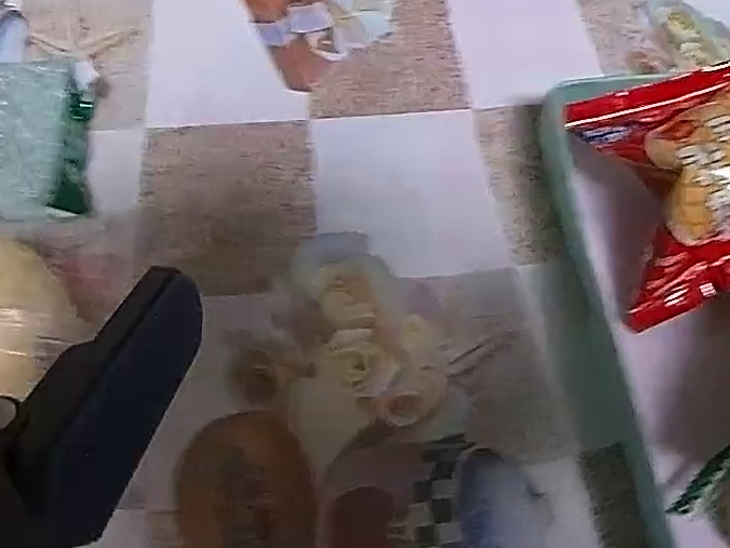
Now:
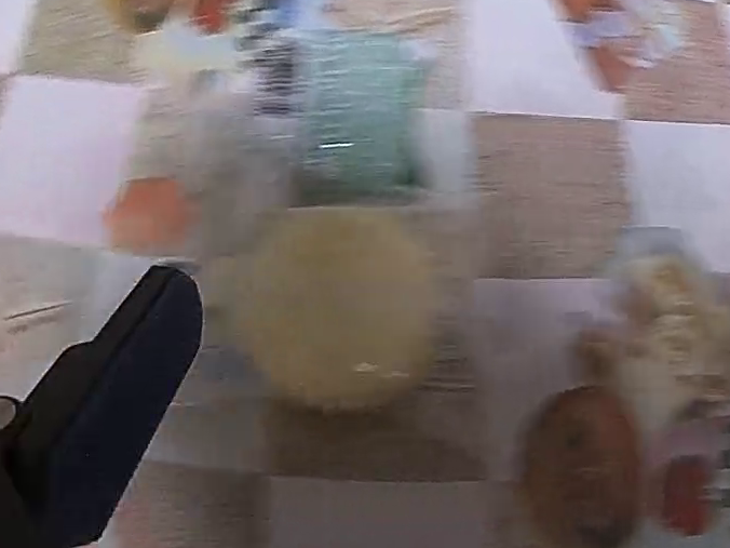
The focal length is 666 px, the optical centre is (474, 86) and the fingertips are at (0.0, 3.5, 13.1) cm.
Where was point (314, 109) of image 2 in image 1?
out of view
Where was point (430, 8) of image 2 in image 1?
[118, 28]
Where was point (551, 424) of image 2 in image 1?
[205, 452]
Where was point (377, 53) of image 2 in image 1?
[47, 79]
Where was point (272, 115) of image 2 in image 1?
out of view
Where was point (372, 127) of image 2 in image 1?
[22, 153]
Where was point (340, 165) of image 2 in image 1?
out of view
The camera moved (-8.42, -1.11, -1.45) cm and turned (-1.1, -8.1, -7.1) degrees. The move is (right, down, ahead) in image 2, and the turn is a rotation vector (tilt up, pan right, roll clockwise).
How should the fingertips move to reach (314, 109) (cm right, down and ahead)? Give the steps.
Same point in image 1: out of view, so can't triangulate
Depth by eye ≈ 20.3 cm
Right of the camera = (x − centre x) × depth ÷ focal length = (314 − 474) × 20.3 ÷ 666 = -4.9 cm
Down from the camera = (y − centre y) × depth ÷ focal length = (109 − 86) × 20.3 ÷ 666 = 0.7 cm
From the fingertips = (right, down, depth) − fingertips = (-4.9, 0.7, 20.3) − (0.0, 3.5, 13.1) = (-4.9, -2.8, 7.2) cm
Between the fingers? no
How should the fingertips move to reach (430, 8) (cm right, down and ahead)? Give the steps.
Same point in image 1: (118, 28)
Lens distortion: too large to triangulate
Depth by eye ≈ 26.5 cm
Right of the camera = (x − centre x) × depth ÷ focal length = (430 − 474) × 26.5 ÷ 666 = -1.8 cm
Down from the camera = (y − centre y) × depth ÷ focal length = (8 − 86) × 26.5 ÷ 666 = -3.1 cm
From the fingertips = (right, down, depth) − fingertips = (-1.8, -3.1, 26.5) − (0.0, 3.5, 13.1) = (-1.8, -6.6, 13.4) cm
Between the fingers? no
